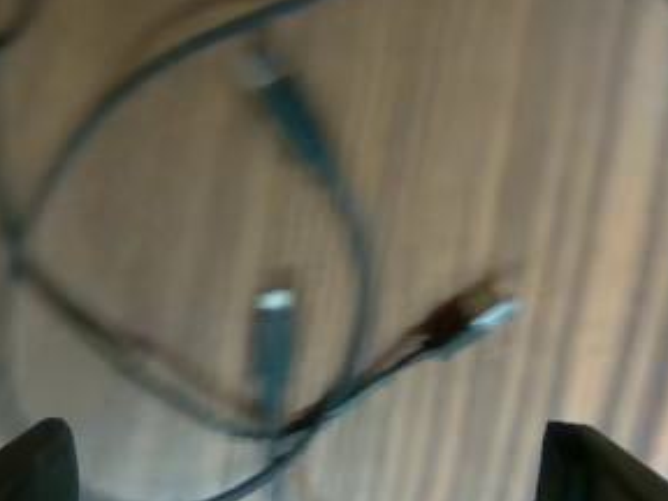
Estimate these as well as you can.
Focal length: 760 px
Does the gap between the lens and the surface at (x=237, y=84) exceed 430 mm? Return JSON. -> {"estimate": false}
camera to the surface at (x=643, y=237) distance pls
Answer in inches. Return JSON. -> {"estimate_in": 9.0}
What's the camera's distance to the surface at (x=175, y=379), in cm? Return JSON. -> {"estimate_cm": 25.6}
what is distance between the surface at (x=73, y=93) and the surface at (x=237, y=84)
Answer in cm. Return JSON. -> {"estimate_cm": 5.5}
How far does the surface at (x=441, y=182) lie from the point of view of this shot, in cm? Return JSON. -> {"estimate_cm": 23.1}
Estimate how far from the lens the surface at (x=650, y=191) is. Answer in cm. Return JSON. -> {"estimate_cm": 22.5}
